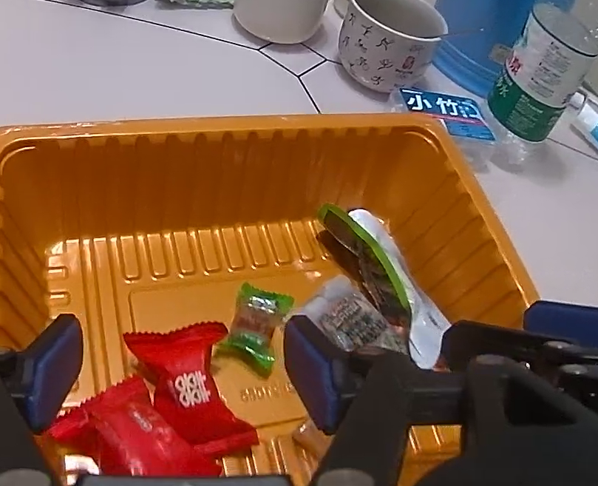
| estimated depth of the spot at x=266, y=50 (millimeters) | 463 |
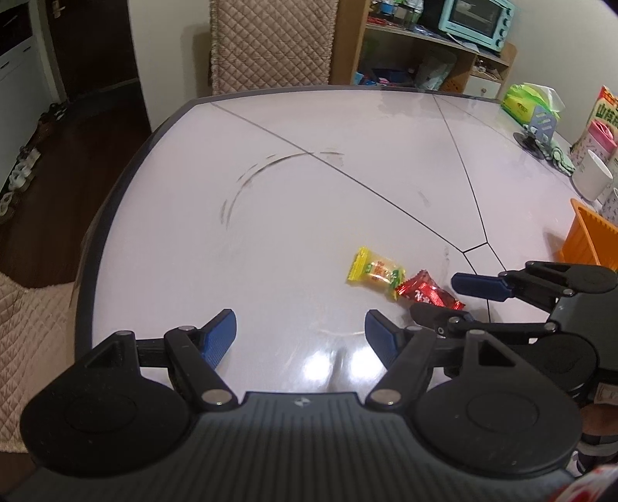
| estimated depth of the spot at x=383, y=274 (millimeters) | 223 |
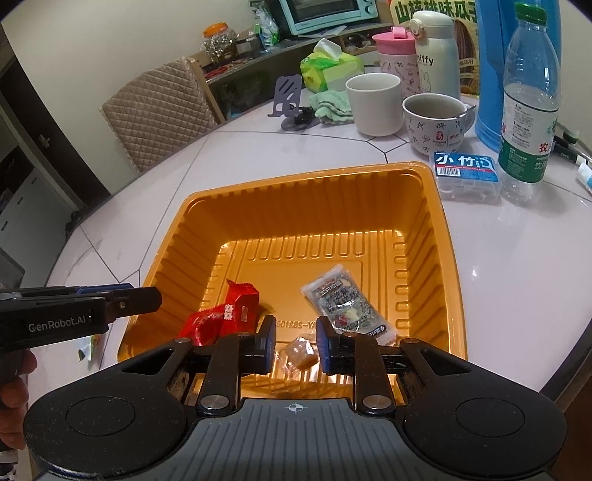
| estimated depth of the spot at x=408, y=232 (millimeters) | 257 |
